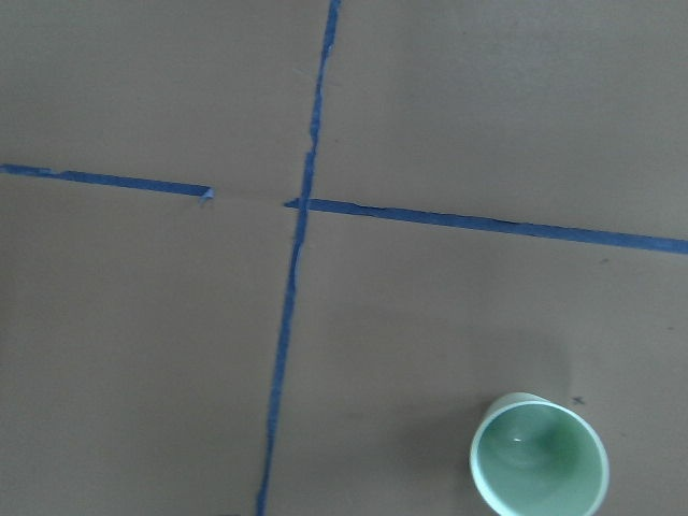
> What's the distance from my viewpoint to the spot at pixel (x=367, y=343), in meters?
0.41 meters or so.
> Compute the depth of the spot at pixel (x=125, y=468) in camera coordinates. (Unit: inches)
About 18 inches.
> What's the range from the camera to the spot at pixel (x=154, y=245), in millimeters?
465 millimeters or so.
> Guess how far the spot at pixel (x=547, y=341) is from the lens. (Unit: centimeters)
Close to 38 centimeters.
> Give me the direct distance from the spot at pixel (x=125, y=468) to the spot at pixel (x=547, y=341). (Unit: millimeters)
Approximately 387 millimeters.
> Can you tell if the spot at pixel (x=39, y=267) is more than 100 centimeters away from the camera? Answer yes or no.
no
